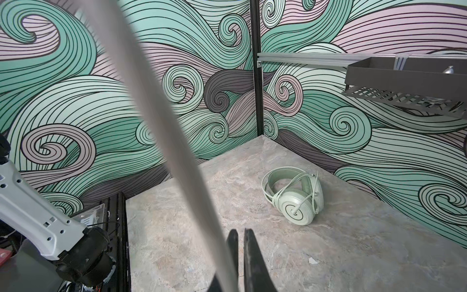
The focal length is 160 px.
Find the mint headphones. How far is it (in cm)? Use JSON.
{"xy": [300, 204], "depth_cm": 44.5}
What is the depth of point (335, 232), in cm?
46.4
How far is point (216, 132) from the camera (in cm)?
84.7
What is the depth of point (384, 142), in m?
0.494
